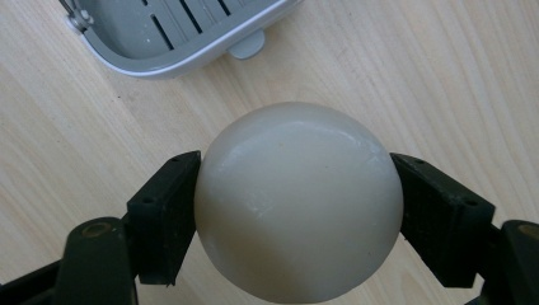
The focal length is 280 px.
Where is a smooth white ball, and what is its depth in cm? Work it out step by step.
Pixel: (298, 197)
Endpoints: (195, 203), (402, 203)
Span in pixels = 402 - 195 = 207 px
Physical span: about 6.1 cm
Depth = focal length * physical span / span in pixels = 280 * 6.1 / 207 = 8.3 cm
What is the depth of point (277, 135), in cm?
7.4
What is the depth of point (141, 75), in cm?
13.0
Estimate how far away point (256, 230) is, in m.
0.078
